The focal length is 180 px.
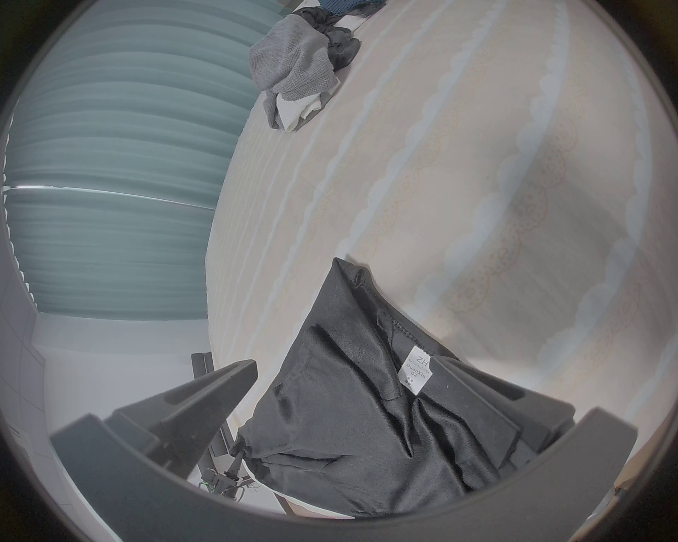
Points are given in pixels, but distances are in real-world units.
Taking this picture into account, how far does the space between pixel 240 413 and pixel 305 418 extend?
0.466 metres

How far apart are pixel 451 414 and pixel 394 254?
111 millimetres

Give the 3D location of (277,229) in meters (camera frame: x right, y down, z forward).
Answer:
(-0.090, -0.062, 0.259)

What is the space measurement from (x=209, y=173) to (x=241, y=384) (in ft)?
5.049

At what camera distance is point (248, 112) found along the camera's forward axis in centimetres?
90.9

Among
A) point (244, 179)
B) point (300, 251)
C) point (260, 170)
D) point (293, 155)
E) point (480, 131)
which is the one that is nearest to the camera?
point (480, 131)

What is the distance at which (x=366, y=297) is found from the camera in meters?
0.131

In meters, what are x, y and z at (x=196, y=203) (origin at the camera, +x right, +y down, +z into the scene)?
(-1.111, -0.534, 1.154)

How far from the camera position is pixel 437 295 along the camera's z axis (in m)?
0.102

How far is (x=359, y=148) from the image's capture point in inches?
6.00

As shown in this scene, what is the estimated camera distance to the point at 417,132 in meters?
0.110

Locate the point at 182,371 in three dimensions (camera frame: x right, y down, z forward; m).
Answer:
(-1.844, 1.176, 1.570)

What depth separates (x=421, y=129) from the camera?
108 millimetres

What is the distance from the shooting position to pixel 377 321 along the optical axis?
0.407ft

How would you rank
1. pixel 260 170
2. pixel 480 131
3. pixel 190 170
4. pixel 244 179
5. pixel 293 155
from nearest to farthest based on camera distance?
pixel 480 131 < pixel 293 155 < pixel 260 170 < pixel 244 179 < pixel 190 170

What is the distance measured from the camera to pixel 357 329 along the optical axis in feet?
0.426

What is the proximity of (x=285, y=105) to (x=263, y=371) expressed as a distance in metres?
0.434

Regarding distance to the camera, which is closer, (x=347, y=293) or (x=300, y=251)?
(x=347, y=293)

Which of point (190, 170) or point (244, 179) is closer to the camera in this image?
point (244, 179)

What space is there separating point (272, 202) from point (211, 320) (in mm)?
856

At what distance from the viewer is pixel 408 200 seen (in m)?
0.118

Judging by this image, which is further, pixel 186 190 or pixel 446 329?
pixel 186 190
